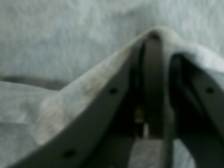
Q: How far into the scene is the point at column 62, row 25, counting from the camera, in millimeters?
A: It's 282 millimeters away.
Q: Guess how far the point at column 57, row 37 is from the lens. [millimeters]
A: 282 millimeters.
Q: I want to know how far the point at column 85, row 16 is from the camera. [millimeters]
A: The camera is 268 millimeters from the point at column 85, row 16.
